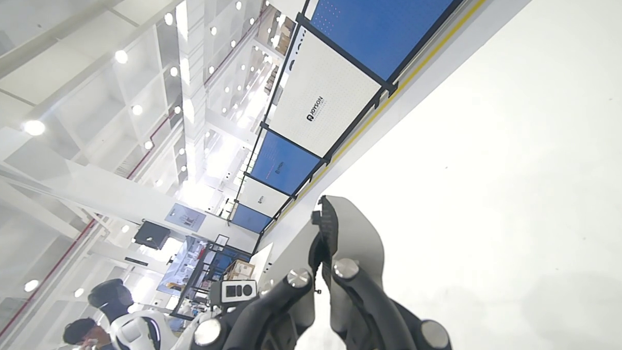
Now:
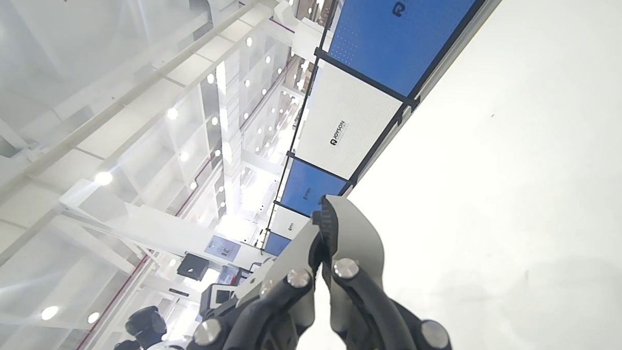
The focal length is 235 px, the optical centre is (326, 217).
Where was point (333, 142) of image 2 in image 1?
[309, 118]
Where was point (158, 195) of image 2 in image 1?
[106, 152]
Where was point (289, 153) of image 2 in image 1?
[263, 124]
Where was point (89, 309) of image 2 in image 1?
[25, 276]
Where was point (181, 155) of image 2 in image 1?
[133, 108]
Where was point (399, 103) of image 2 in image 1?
[377, 86]
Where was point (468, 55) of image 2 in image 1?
[443, 100]
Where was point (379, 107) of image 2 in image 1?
[358, 87]
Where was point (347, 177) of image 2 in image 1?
[321, 155]
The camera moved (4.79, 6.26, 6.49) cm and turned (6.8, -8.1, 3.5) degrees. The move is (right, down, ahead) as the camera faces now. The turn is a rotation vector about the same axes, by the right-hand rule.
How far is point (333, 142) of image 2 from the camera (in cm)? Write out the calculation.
In image 1: (309, 118)
Lens distortion: small
Corrected for the turn = (309, 118) rotated by (-6.8, 8.1, -3.5) degrees = (337, 150)
Parallax in y = 150 - 142 = 8 px, too small to triangulate
Depth: about 284.0 cm
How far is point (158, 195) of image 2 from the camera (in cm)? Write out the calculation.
In image 1: (106, 152)
Lens distortion: too large to triangulate
Depth: about 657.3 cm
